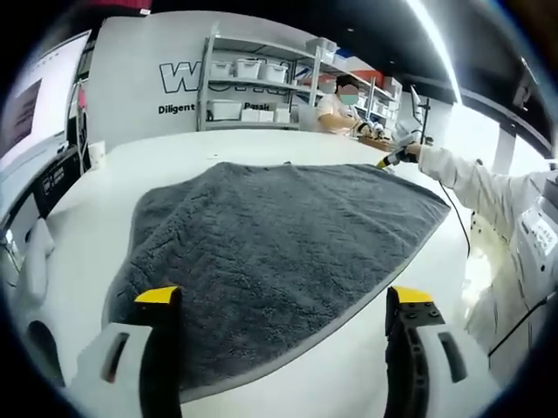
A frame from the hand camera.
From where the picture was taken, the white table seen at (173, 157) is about 455 mm away.
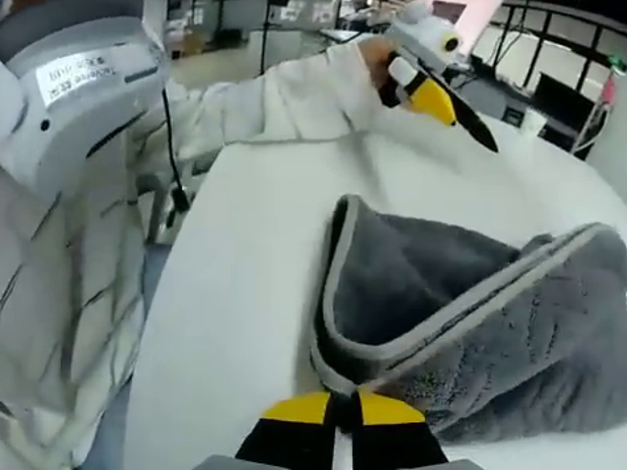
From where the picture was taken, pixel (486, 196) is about 298 mm away.
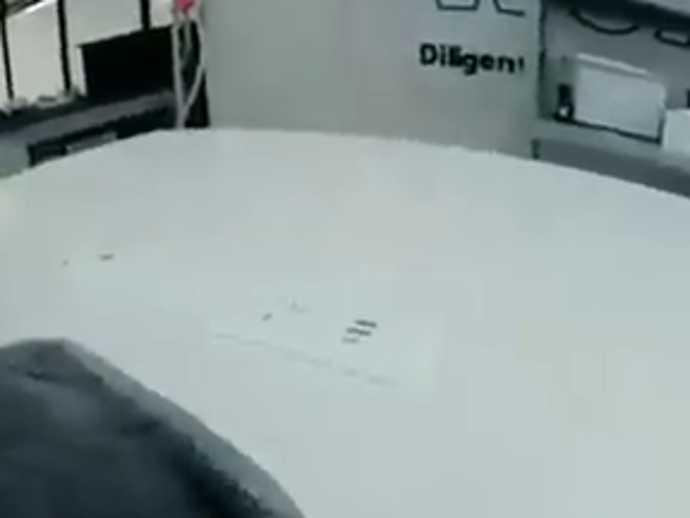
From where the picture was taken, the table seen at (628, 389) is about 216 mm away.
